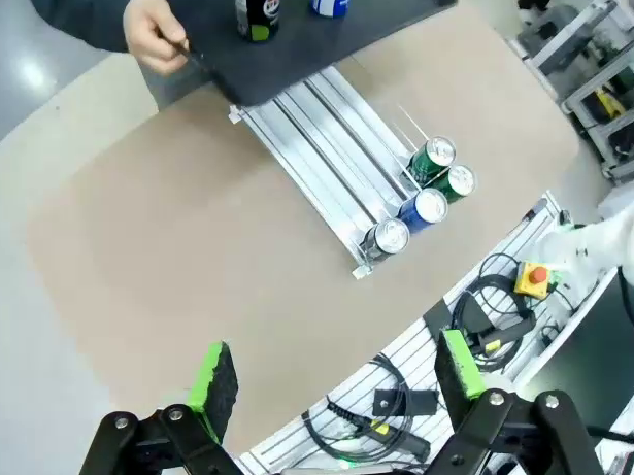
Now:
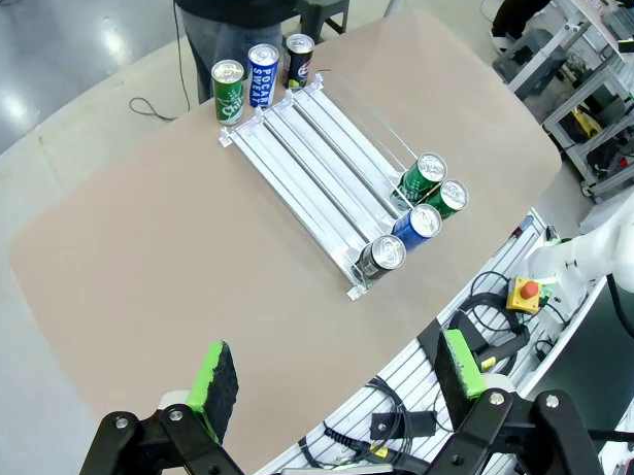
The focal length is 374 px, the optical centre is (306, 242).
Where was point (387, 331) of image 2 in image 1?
[390, 311]
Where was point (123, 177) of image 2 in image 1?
[133, 155]
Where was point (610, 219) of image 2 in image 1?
[624, 211]
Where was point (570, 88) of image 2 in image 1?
[595, 66]
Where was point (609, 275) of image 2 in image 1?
[619, 267]
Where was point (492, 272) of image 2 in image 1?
[502, 254]
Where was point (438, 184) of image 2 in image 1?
[447, 168]
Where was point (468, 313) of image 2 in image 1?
[475, 295]
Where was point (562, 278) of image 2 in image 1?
[572, 265]
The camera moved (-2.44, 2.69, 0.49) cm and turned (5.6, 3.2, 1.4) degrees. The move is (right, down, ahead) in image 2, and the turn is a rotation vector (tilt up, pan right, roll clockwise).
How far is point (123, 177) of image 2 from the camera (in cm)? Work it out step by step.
Match in image 1: (133, 155)
Lens distortion: too large to triangulate
Depth: about 62.0 cm
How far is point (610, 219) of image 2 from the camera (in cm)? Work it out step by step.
Match in image 1: (624, 211)
Lens distortion: too large to triangulate
Depth: about 64.2 cm
